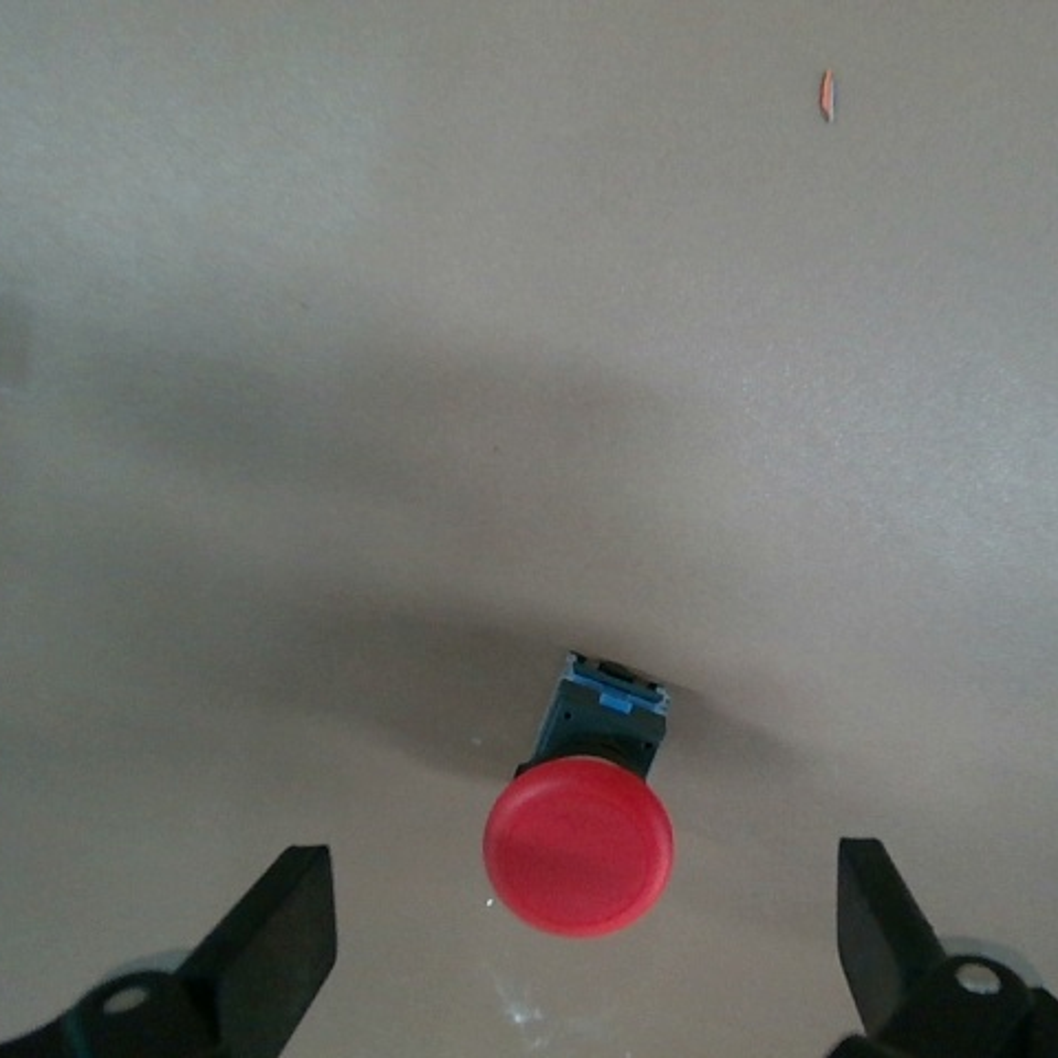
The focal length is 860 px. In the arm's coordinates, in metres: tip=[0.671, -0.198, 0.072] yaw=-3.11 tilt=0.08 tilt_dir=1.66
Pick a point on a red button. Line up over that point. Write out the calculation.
Red button: pixel (578, 849)
Going straight down, the gripper lands at: (591, 846)
Offset right in the picture ≈ -0.003 m
Offset up in the picture ≈ -0.001 m
Picture right, in the arm's axes = (cos(yaw), sin(yaw)) = (cos(-3.11), sin(-3.11)) = (-1.000, -0.032)
Picture up, in the arm's axes = (-sin(yaw), cos(yaw)) = (0.032, -1.000)
Move = offset right × picture right + offset up × picture up = -0.003 × (-1.000, -0.032) + (-0.001) × (0.032, -1.000) = (0.003, 0.001) m
New position = tip + move = (0.671, -0.198) + (0.003, 0.001) = (0.674, -0.197) m
Distance to move = √(0.003² + 0.001²) = 0.003 m
Lined up before moving (within 0.02 m)? 0.003 < 0.02, so yes
